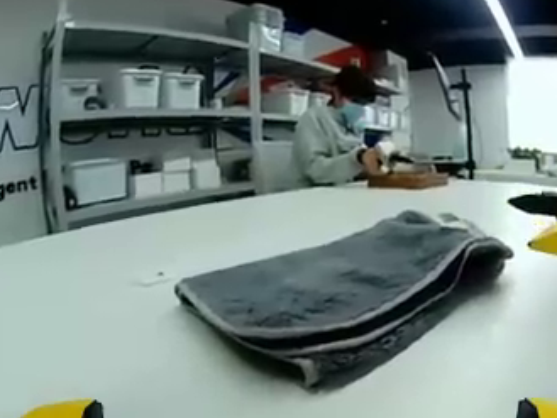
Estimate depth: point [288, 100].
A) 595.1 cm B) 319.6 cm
B
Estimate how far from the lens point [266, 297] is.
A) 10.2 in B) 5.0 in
A
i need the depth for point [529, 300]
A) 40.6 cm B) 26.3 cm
B
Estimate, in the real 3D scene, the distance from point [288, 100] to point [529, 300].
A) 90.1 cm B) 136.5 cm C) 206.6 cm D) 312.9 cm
D
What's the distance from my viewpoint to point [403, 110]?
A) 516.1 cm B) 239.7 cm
A
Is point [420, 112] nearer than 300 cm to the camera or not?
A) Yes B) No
B
